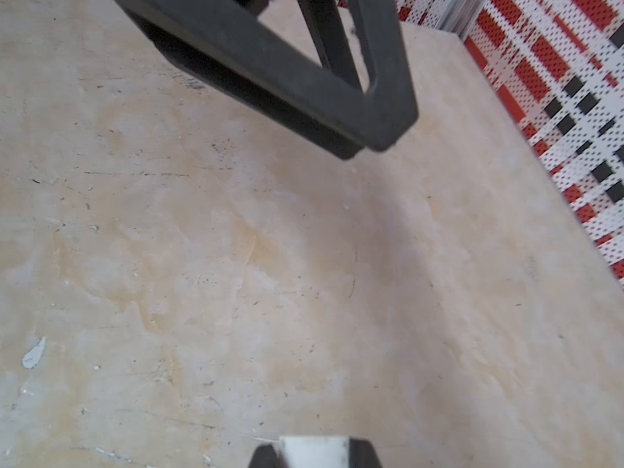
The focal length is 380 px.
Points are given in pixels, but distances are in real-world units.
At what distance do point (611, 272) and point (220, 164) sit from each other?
0.455m

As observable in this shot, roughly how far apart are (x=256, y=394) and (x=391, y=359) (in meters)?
0.106

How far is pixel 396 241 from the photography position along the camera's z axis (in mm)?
354

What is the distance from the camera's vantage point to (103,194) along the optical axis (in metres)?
0.277

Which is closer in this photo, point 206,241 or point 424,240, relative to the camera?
point 206,241

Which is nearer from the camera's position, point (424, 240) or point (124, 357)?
point (124, 357)

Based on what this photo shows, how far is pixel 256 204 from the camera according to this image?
1.052ft

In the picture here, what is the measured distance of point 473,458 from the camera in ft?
0.871

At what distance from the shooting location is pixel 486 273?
372mm

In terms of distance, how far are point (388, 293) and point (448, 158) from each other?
8.30 inches

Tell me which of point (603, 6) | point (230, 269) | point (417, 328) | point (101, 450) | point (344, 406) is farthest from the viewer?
point (603, 6)

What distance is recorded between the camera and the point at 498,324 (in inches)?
13.48

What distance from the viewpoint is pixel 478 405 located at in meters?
0.290

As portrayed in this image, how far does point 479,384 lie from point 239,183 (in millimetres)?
249

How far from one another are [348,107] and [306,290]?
0.673 ft

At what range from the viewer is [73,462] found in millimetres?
189

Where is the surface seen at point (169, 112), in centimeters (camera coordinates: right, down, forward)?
(-12.5, -9.8, 34.1)

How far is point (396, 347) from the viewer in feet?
0.961

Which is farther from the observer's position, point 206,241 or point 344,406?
point 206,241

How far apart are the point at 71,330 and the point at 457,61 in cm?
60.2

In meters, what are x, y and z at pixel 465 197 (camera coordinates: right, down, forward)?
(0.169, -0.037, 0.426)

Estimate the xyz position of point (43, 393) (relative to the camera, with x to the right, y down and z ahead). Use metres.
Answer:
(-0.145, 0.081, 0.200)

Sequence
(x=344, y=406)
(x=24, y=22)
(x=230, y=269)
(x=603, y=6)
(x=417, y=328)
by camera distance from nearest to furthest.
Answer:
(x=344, y=406) < (x=230, y=269) < (x=417, y=328) < (x=24, y=22) < (x=603, y=6)
